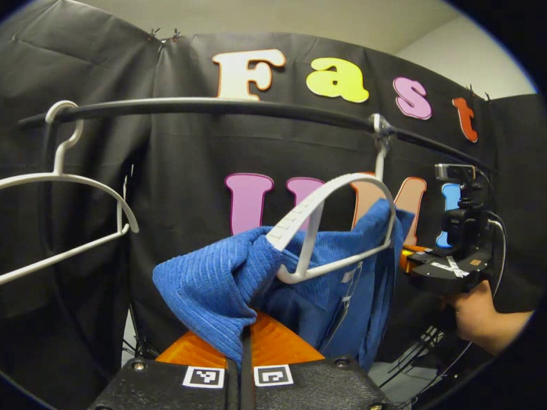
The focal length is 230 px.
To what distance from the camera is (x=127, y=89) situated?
54.5 cm

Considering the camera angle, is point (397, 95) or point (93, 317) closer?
point (93, 317)

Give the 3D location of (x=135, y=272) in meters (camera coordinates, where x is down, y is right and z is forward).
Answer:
(0.285, -0.493, 0.659)

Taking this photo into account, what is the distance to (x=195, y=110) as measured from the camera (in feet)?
0.584

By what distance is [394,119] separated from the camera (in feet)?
2.226

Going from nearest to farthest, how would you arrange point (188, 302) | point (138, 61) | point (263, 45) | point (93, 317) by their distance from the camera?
point (188, 302)
point (93, 317)
point (138, 61)
point (263, 45)

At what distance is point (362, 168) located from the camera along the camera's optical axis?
67.6 cm

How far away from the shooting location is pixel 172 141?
0.665 m

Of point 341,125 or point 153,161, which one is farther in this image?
point 153,161

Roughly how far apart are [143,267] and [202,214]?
32.1 centimetres

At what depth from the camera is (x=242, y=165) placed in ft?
2.226

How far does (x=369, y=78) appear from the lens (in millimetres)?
675

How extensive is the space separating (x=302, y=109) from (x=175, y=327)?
3.041ft

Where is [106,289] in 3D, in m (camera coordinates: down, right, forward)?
(0.318, -0.525, 0.514)

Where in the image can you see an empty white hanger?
[21,230]

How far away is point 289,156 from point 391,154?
0.365 meters

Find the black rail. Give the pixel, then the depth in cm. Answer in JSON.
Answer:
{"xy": [222, 107], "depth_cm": 18.3}

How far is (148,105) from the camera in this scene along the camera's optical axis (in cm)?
16.3

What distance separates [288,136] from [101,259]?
737 millimetres

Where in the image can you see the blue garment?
[236,279]
